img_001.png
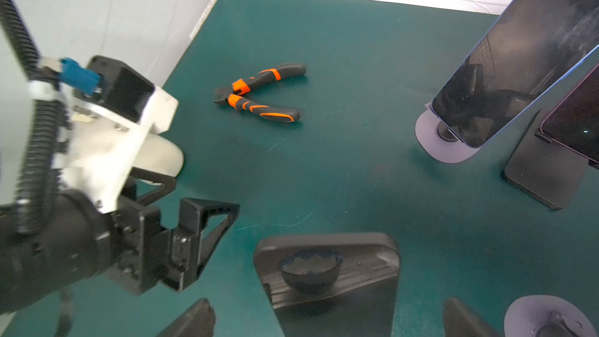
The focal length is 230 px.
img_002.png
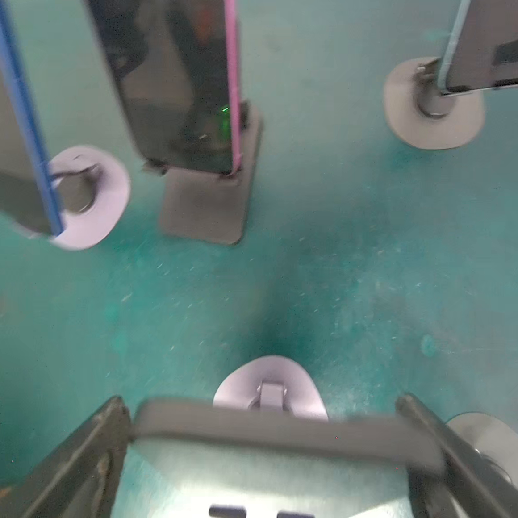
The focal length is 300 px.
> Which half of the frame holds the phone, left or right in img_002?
Left
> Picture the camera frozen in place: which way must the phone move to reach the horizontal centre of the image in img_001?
Left
